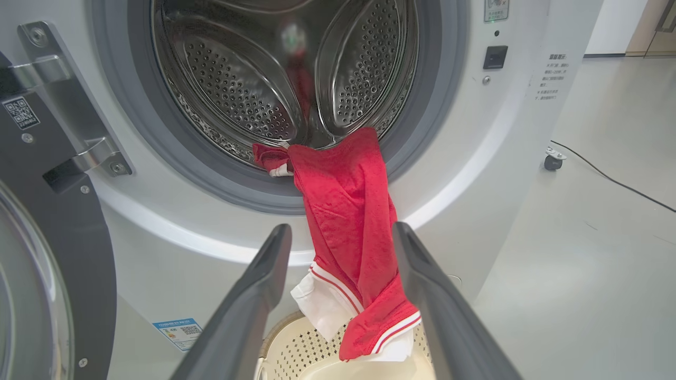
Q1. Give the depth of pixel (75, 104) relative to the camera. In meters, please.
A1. 0.206

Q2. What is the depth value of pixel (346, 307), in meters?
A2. 0.385

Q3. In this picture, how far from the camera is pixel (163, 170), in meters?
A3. 0.264

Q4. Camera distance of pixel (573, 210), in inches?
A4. 29.4

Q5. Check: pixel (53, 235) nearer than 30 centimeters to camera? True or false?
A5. true

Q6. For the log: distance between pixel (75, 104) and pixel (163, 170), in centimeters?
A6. 8.7

